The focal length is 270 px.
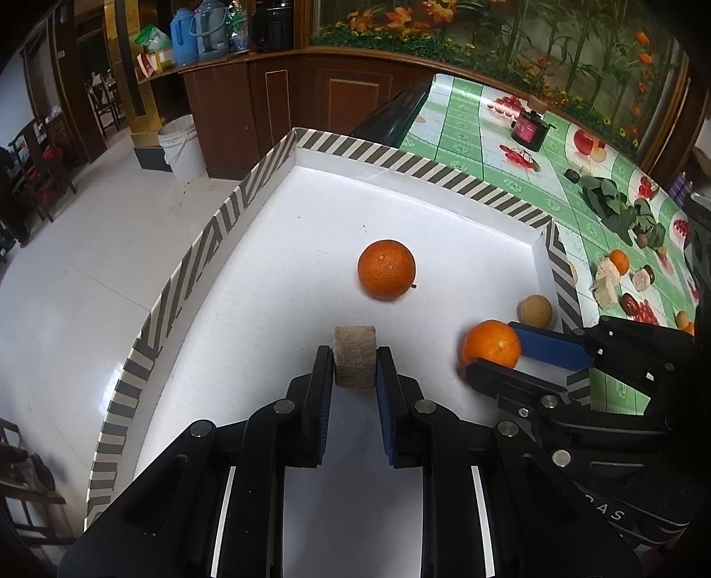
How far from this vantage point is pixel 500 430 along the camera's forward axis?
6.5 centimetres

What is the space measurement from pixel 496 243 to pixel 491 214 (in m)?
0.023

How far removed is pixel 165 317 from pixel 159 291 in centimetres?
118.2

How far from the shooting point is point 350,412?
12.2cm

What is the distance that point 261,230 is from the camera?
0.168 metres

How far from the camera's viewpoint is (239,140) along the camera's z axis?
117.9 cm

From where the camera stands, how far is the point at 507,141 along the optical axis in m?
0.341

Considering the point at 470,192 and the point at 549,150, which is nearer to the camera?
the point at 470,192

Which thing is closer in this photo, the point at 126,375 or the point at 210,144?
the point at 126,375

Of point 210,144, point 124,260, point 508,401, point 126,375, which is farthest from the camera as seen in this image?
point 210,144

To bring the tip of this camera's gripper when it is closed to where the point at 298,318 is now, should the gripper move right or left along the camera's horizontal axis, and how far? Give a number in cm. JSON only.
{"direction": "left", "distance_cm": 2.8}

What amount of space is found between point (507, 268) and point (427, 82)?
1.598 feet

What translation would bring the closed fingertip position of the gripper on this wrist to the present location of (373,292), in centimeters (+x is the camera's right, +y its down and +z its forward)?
(1.1, -3.4, 1.3)

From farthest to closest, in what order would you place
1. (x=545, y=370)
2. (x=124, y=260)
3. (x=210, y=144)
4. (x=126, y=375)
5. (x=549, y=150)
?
(x=210, y=144) → (x=124, y=260) → (x=549, y=150) → (x=545, y=370) → (x=126, y=375)

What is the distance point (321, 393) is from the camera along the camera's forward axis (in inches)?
3.42

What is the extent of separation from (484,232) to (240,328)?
19.2 centimetres

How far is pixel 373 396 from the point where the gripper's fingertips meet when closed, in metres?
0.021

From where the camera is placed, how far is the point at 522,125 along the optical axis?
0.322 metres

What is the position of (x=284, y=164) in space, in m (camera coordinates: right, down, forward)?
(-0.051, -0.094, 0.185)

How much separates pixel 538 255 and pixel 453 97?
41.1 cm

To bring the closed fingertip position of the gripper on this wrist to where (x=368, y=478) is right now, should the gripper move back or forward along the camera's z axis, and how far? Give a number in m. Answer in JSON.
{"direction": "back", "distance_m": 0.025}

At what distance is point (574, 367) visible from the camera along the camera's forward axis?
0.348 ft

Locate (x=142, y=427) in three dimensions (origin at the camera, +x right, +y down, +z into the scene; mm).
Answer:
(-100, 66, 90)

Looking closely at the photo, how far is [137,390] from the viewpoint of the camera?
8.6 centimetres

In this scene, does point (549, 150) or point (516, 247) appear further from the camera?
point (549, 150)

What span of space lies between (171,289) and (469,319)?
16.3 centimetres

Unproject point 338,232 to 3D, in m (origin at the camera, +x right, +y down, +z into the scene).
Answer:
(-0.009, -0.038, 0.177)
